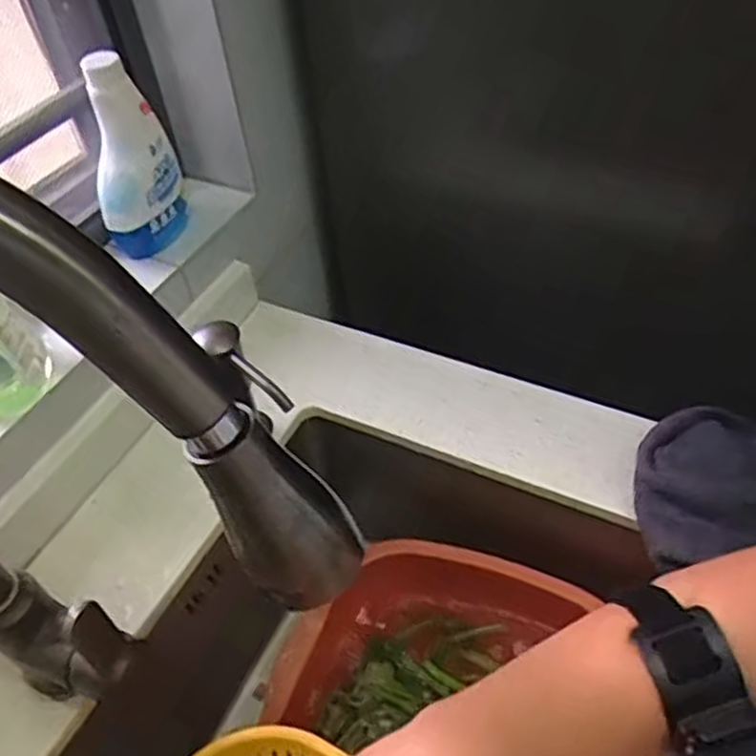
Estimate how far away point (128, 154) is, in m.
0.588
